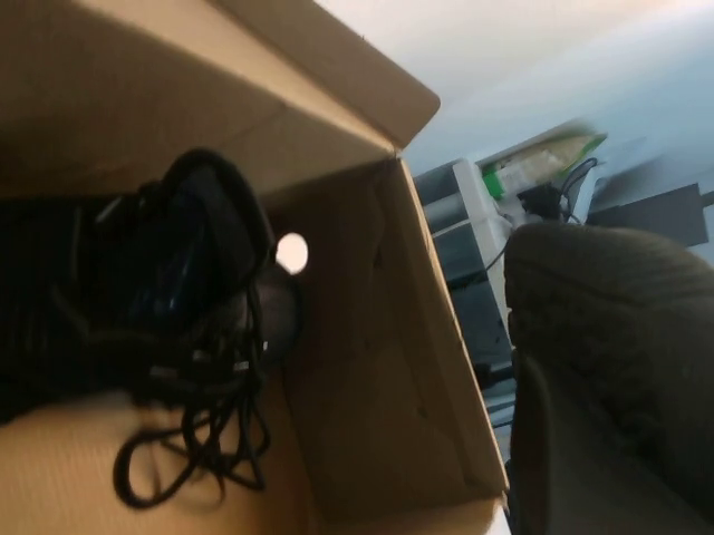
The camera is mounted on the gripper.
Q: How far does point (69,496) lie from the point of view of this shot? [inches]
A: About 10.7 in.
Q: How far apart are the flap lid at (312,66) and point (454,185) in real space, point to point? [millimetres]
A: About 961 mm.
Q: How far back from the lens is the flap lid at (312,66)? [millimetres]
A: About 365 mm.
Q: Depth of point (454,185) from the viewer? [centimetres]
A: About 129.9 cm.
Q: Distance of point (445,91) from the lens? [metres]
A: About 0.946 m.
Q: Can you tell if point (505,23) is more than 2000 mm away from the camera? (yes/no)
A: No.
